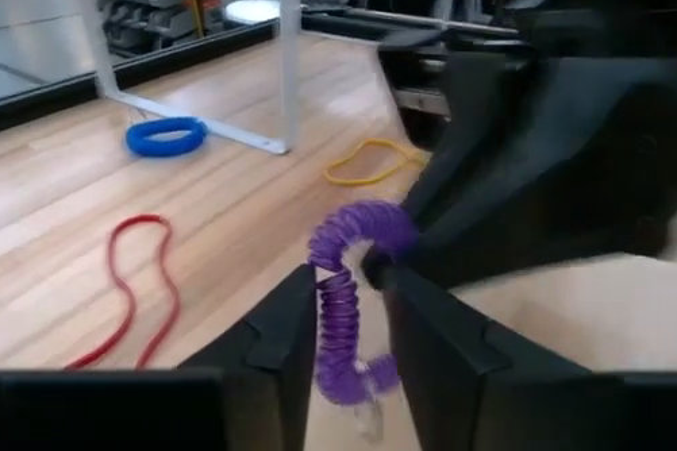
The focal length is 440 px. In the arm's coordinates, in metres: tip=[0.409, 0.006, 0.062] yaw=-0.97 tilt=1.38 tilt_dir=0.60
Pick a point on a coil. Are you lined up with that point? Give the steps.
Coil: at (338, 322)
Going straight down, the gripper lands at: (354, 288)
Gap right in the picture ≈ -0.004 m
Gap up in the picture ≈ -0.009 m
Picture right, in the arm's axes = (cos(yaw), sin(yaw)) = (cos(-0.97), sin(-0.97)) = (0.565, -0.825)
Picture up, in the arm's axes = (-sin(yaw), cos(yaw)) = (0.825, 0.565)
Move = gap right × picture right + gap up × picture up = -0.004 × (0.565, -0.825) + (-0.009) × (0.825, 0.565) = (-0.010, -0.002) m
Target = tip + move = (0.409, 0.006) + (-0.010, -0.002) = (0.399, 0.004) m
Length of the move = √((-0.010)² + (-0.002)²) = 0.010 m
Lined up (within 0.02 m)? 0.010 < 0.02, so yes
